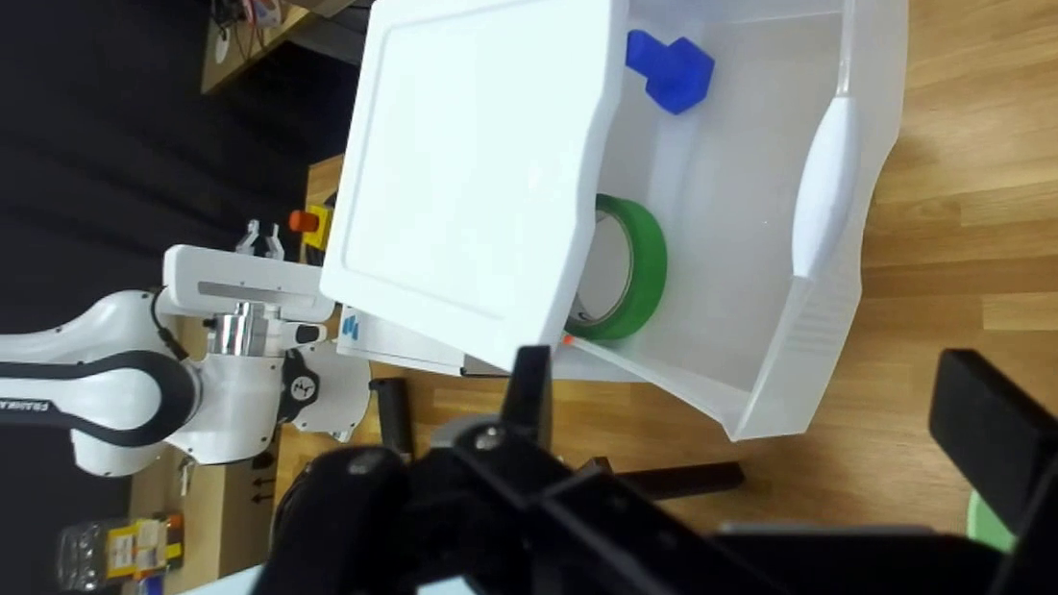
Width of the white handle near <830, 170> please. 2.4 cm.
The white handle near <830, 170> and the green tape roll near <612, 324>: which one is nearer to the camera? The white handle.
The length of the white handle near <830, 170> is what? 8.7 cm.
